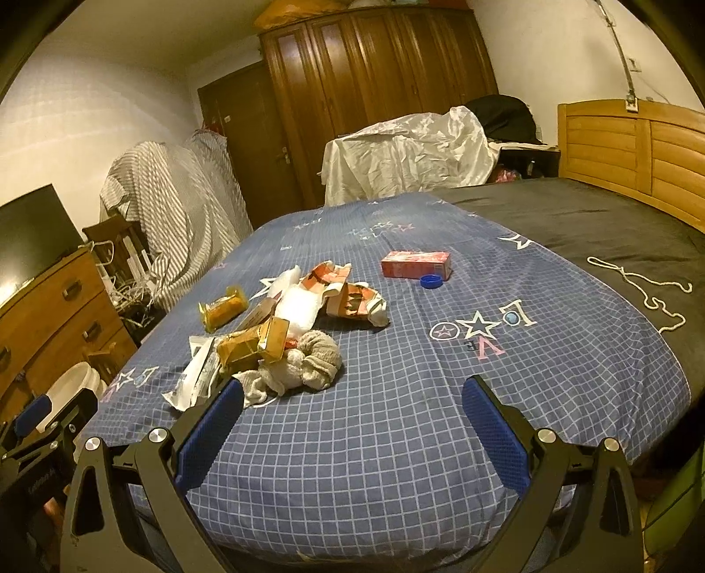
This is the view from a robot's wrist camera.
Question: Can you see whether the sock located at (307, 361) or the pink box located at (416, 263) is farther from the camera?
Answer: The pink box

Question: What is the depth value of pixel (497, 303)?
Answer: 37.3 cm

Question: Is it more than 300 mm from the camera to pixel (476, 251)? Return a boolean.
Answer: True

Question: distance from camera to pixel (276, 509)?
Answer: 16.7 cm

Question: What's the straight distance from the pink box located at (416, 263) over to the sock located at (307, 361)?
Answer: 29.3 cm

